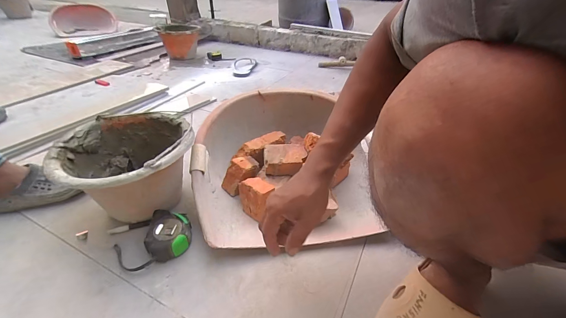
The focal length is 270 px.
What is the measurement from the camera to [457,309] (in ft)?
1.17

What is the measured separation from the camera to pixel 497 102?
13.6cm

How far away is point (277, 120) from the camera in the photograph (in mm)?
765

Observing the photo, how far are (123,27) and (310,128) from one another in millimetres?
2292

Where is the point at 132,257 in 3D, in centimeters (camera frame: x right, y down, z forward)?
(-27.6, 18.1, 49.7)

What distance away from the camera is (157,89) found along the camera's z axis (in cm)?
108.9

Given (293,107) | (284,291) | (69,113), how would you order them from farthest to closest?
(69,113) > (293,107) > (284,291)

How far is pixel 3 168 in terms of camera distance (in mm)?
576

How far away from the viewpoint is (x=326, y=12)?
249.1 centimetres

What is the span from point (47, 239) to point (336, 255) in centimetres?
56.5

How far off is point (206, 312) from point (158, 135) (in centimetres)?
40.6

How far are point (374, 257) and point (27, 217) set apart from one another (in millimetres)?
725

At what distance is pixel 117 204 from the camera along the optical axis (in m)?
0.52

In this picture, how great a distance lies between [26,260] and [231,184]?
0.40 meters

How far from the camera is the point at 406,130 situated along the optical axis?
0.17 meters

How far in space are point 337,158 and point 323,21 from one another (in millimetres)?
2551

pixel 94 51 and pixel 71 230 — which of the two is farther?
pixel 94 51

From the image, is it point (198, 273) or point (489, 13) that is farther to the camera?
point (198, 273)

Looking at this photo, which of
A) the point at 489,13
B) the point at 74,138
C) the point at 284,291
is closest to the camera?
the point at 489,13

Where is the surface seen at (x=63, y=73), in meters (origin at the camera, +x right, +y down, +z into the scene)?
(-1.050, -0.406, 1.295)

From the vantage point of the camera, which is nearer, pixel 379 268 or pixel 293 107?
pixel 379 268

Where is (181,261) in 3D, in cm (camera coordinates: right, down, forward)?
(-18.7, 19.0, 50.1)

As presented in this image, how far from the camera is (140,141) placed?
25.36 inches
